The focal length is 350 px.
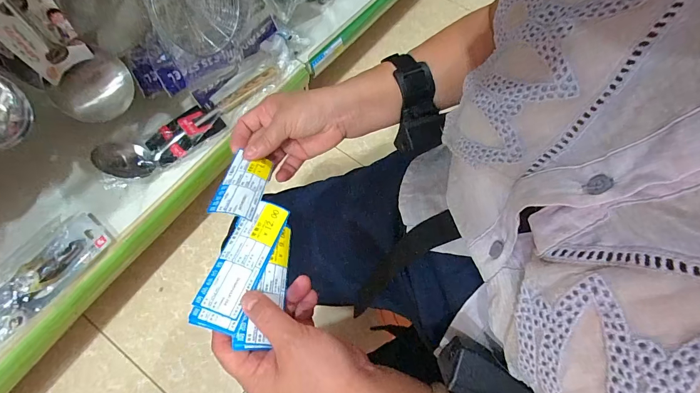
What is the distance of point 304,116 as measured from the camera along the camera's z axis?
33.2 centimetres

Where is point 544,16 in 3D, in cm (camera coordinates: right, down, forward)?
(11.8, -10.9, 21.3)

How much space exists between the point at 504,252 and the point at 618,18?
0.439 ft

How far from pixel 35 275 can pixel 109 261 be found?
93 millimetres

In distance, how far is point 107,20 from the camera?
47.5cm

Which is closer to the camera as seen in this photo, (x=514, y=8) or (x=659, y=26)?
(x=659, y=26)

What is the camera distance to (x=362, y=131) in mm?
366

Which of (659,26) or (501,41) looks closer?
(659,26)

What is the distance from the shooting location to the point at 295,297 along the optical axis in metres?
0.288

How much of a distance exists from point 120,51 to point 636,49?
604 mm

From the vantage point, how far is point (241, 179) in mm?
317

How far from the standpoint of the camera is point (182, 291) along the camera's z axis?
0.709 metres

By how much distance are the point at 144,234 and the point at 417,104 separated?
1.698 feet

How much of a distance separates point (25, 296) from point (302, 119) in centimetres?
51.8

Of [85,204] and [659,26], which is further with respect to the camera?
[85,204]

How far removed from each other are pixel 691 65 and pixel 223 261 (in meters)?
0.295

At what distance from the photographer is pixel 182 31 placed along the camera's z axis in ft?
1.702

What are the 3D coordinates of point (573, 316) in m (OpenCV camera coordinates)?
(0.113, 0.061, 0.177)

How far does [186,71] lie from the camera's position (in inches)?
22.86

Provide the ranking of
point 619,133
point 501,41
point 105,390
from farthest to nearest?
point 105,390, point 501,41, point 619,133

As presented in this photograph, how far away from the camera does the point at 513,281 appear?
211 mm

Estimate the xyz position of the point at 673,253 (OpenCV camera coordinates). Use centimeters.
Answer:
(13.6, 2.4, 14.8)

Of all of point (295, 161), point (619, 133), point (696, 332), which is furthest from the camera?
point (295, 161)
